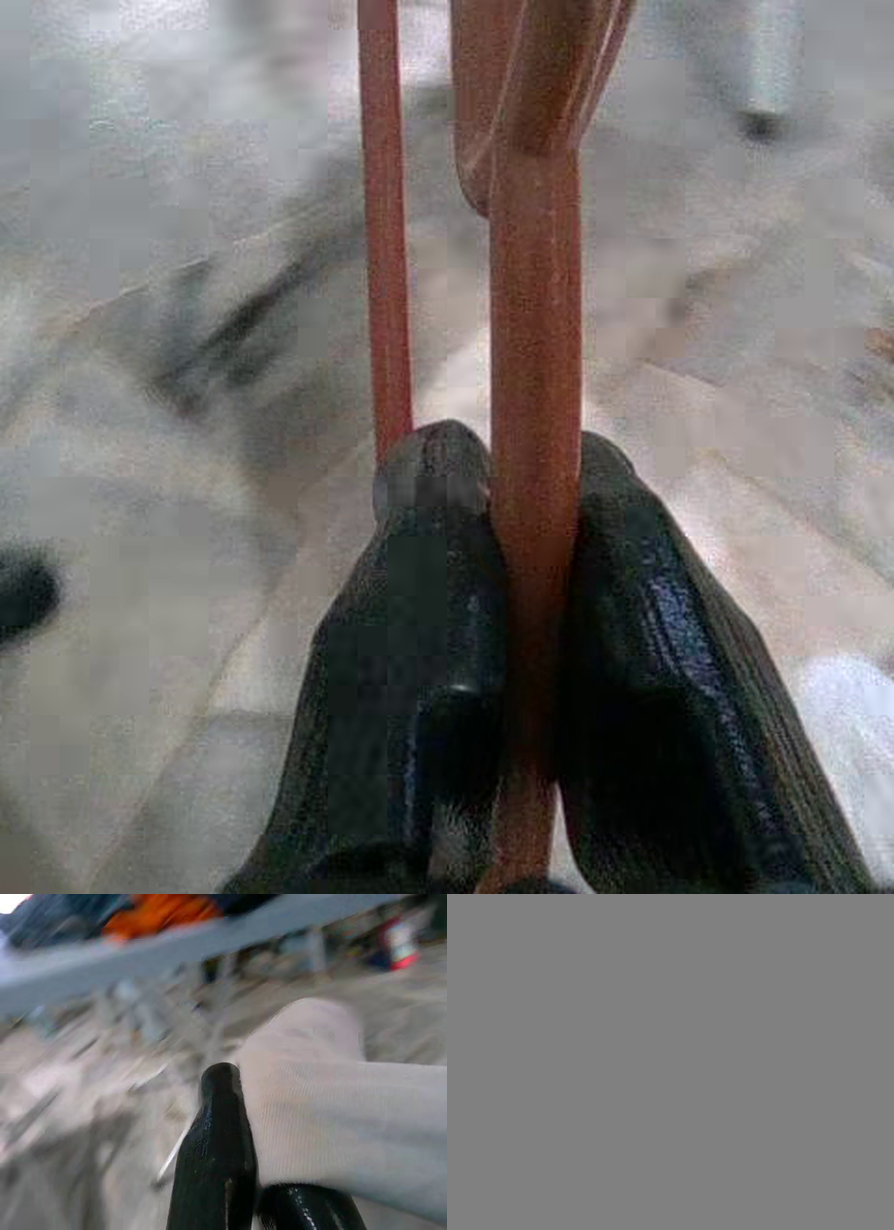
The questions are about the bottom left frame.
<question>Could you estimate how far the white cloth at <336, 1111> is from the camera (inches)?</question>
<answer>About 2.4 inches.</answer>
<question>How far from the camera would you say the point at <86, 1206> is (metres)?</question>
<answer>About 0.840 metres.</answer>
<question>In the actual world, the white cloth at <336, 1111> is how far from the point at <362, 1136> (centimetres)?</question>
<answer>About 0.7 centimetres.</answer>
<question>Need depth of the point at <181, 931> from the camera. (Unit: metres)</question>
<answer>About 0.378 metres.</answer>
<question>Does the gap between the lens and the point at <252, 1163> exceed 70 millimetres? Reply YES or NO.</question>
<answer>NO.</answer>
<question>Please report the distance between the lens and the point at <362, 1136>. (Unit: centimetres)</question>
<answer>About 5.9 centimetres.</answer>
